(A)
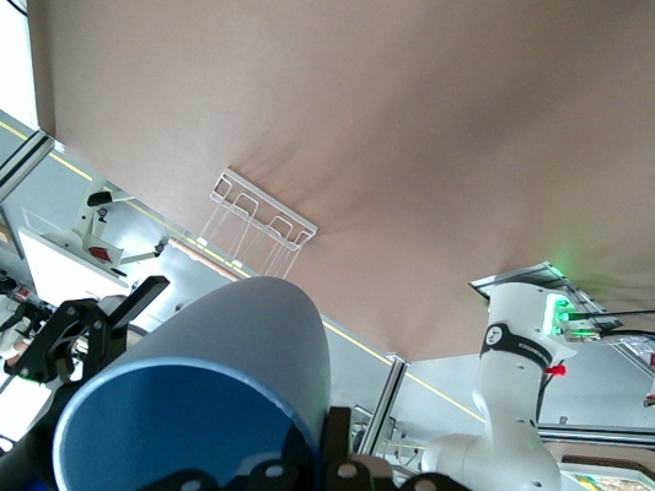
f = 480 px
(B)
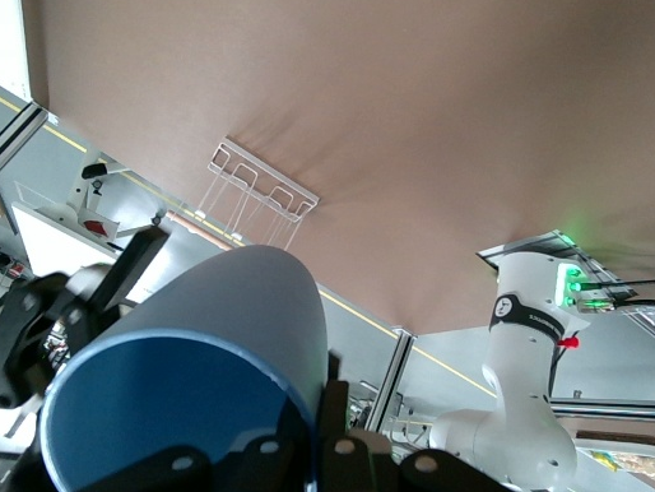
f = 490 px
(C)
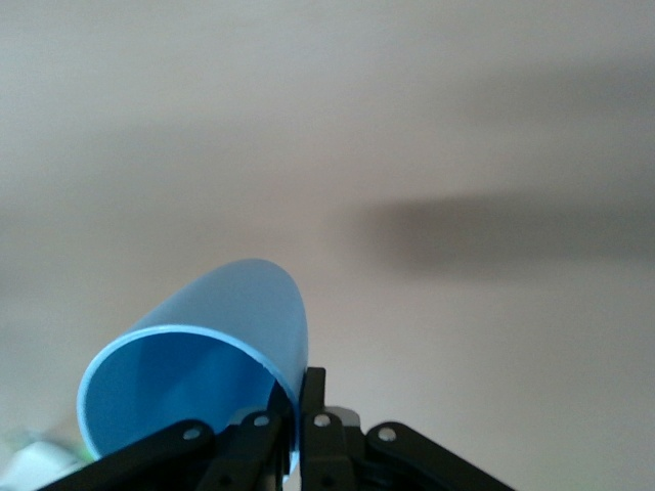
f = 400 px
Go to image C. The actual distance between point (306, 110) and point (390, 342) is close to 9 inches.
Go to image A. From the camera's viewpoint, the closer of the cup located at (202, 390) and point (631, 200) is the cup located at (202, 390).
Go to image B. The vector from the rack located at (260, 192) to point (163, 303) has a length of 38 inches.
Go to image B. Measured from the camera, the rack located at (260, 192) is 44 inches away.
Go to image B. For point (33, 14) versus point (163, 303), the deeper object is point (33, 14).
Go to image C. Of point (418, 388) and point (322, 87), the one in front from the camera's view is point (322, 87).
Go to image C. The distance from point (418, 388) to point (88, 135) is 17 inches.
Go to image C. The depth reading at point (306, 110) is 12 inches.
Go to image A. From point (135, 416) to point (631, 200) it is 26 inches.
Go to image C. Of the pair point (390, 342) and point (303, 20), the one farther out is point (390, 342).
